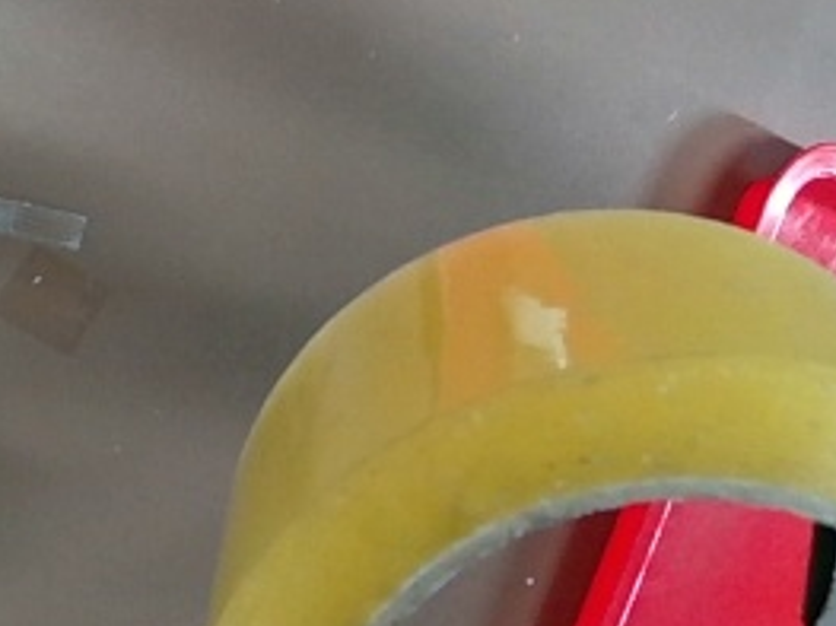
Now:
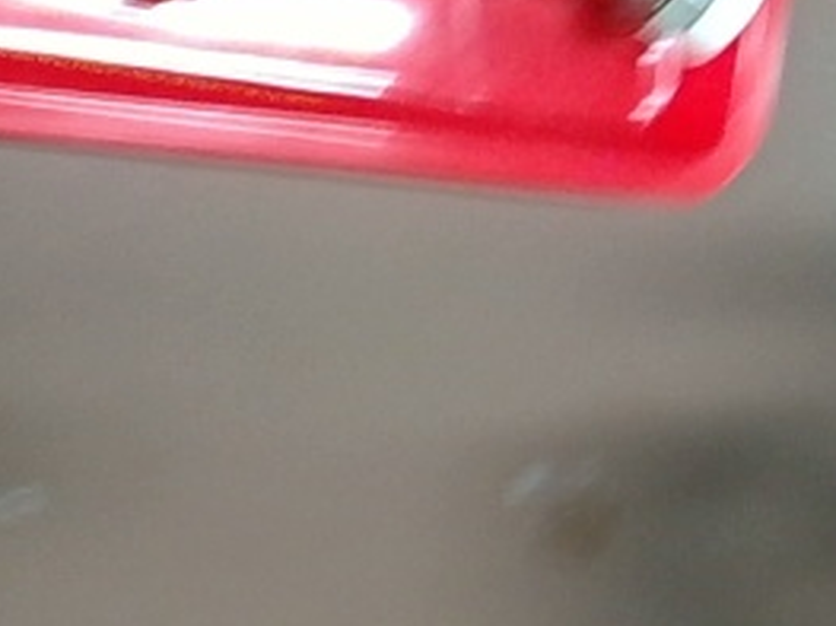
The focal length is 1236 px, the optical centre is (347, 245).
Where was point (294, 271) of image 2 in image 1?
out of view
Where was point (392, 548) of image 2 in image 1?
out of view
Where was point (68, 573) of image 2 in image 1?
out of view
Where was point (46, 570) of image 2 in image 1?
out of view
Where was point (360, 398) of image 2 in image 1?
out of view
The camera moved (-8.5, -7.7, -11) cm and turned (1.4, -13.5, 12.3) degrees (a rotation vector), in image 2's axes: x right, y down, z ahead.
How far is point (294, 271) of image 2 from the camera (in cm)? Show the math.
Match in image 1: out of view, so can't triangulate
Depth ~ 41.8 cm
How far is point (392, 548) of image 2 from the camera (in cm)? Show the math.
Match in image 1: out of view, so can't triangulate
Depth ~ 45.2 cm
